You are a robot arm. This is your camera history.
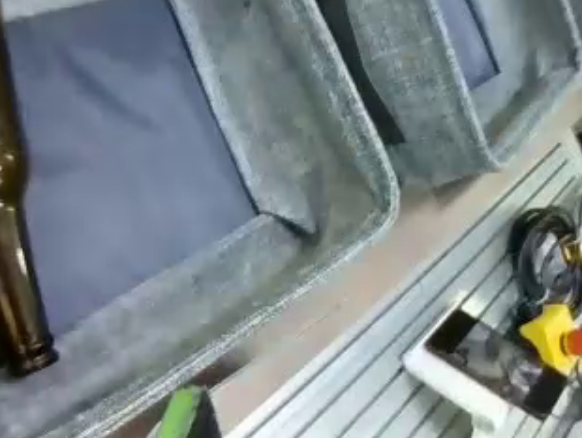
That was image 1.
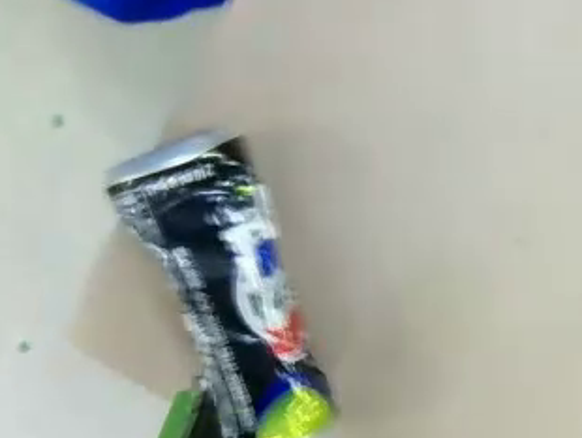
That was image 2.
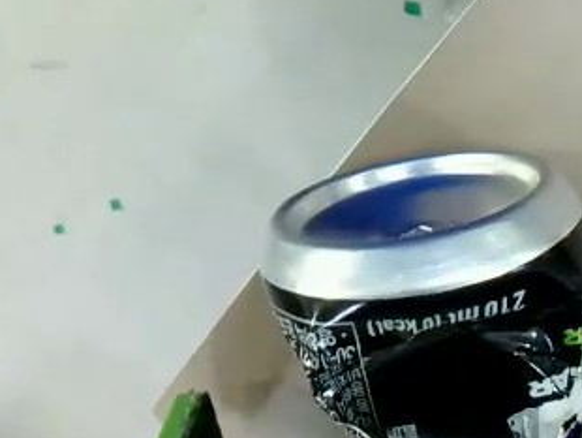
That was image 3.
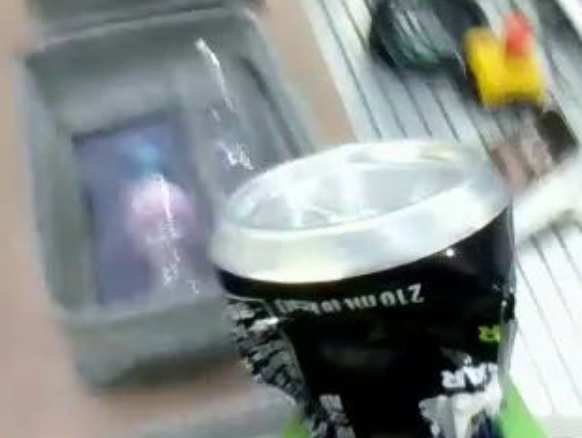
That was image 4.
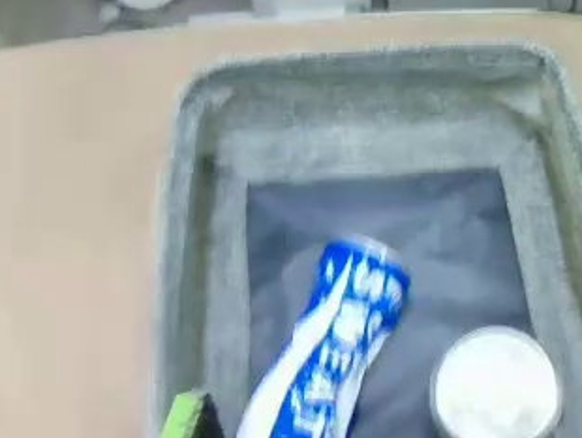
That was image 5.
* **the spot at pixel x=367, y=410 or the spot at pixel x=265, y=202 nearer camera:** spot at pixel x=367, y=410
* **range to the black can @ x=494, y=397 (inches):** 10
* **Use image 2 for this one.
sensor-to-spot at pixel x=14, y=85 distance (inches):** 45
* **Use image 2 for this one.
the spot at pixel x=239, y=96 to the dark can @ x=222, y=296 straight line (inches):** 3
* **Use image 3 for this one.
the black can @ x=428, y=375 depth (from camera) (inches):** 4
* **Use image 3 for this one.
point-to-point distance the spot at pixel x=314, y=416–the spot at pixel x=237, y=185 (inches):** 38
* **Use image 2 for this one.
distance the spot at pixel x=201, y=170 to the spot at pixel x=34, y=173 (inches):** 41
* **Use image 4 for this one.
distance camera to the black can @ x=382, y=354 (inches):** 4
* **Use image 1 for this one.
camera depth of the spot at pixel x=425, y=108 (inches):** 17
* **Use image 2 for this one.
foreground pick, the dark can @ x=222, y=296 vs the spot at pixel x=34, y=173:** dark can @ x=222, y=296
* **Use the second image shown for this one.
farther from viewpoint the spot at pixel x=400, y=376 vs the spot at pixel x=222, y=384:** spot at pixel x=400, y=376
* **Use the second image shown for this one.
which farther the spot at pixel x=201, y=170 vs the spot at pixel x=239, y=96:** spot at pixel x=239, y=96
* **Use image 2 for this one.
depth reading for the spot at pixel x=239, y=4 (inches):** 10
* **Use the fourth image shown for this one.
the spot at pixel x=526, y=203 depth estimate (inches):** 26
